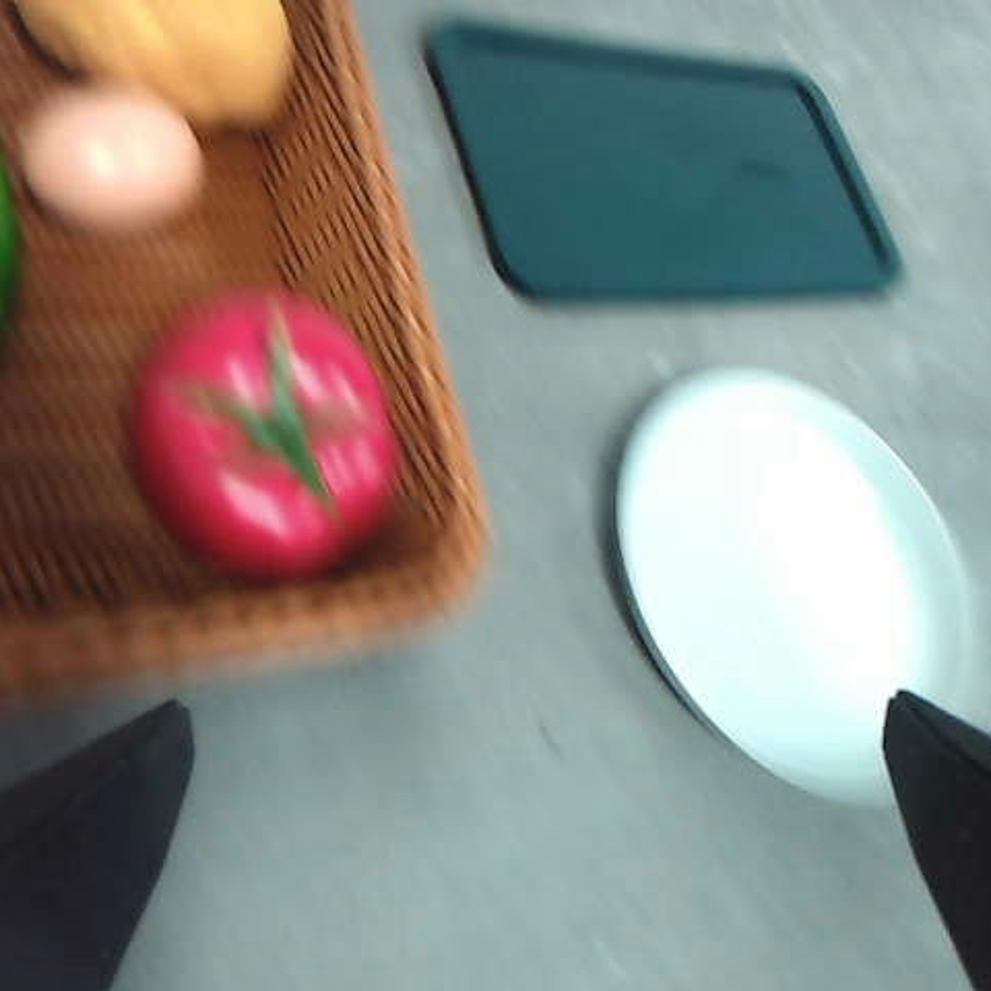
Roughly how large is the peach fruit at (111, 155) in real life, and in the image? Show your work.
Real size ≈ 5.0 cm
Edge pixels: (111, 85), (111, 234)
Size in the image = 234 − 85 = 149 px
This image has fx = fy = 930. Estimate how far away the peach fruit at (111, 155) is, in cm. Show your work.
Depth = focal length × real size / size in the image = 930 × 5.0 / 149 = 31.2 cm
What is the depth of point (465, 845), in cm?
32.4
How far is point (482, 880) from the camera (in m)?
0.322
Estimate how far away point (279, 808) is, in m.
0.304
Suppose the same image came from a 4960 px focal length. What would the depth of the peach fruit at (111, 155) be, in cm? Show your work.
Depth = focal length × real size / size in the image = 4960 × 5.0 / 149 = 166.4 cm
